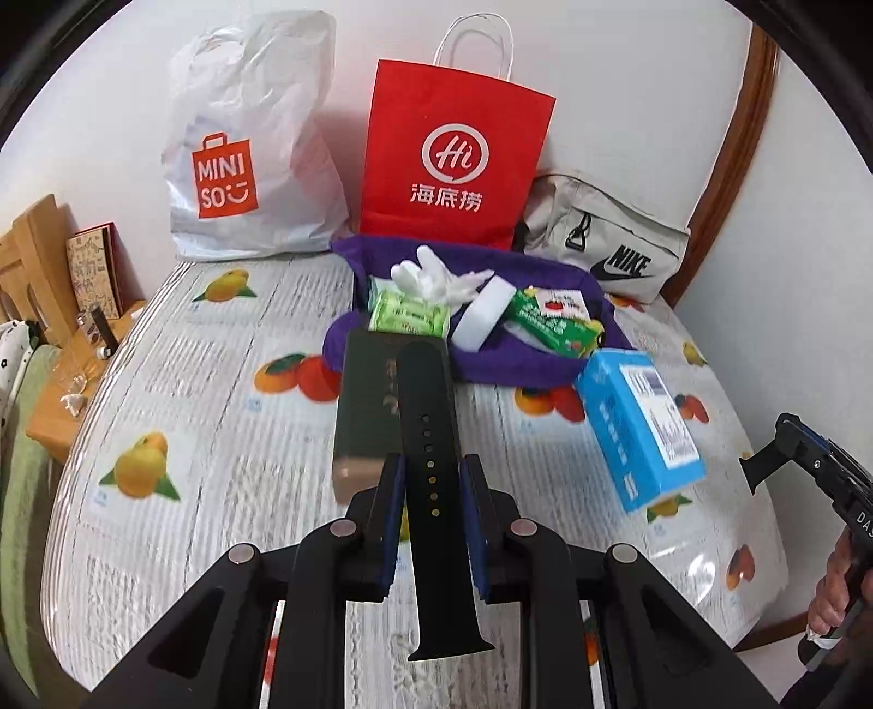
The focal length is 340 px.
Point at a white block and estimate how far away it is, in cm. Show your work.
Location: (483, 317)
Opposite edges: (469, 305), (496, 324)
Size in the image = sqrt((496 - 469)^2 + (324 - 305)^2) = 33 px
Actual size ≈ 3.1 cm
Depth = focal length * actual size / size in the image = 340 * 3.1 / 33 = 31.9 cm
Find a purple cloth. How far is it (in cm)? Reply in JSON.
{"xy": [524, 366], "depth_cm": 30.7}
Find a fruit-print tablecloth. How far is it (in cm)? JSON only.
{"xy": [191, 437], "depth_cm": 22.4}
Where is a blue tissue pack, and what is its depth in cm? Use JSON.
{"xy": [639, 431], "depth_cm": 24.9}
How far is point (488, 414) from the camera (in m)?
0.302
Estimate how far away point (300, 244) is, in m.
0.380
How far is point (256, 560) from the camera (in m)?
0.062
